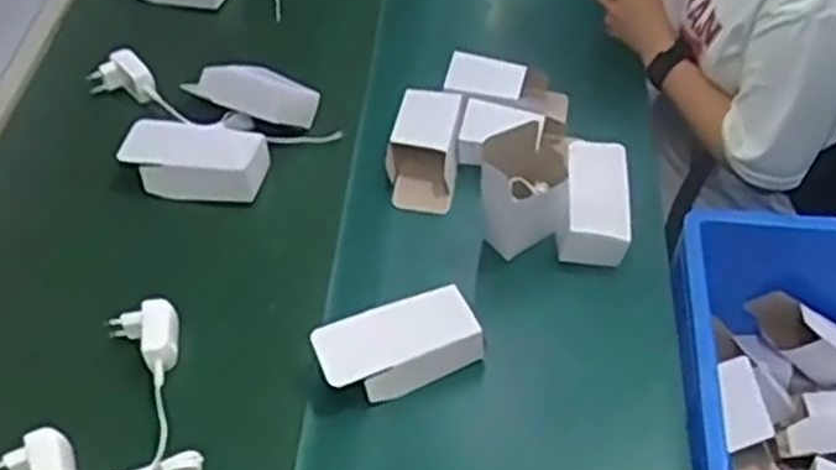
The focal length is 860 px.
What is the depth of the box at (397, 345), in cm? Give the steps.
Opposite edges: (323, 375), (477, 320)
True size ≈ 14.9 cm
Size in pixels = √((477 − 323)² + (375 − 320)²) = 164 px
Distance from the camera = focal length × true size / size in pixels = 860 × 14.9 / 164 = 78.1 cm
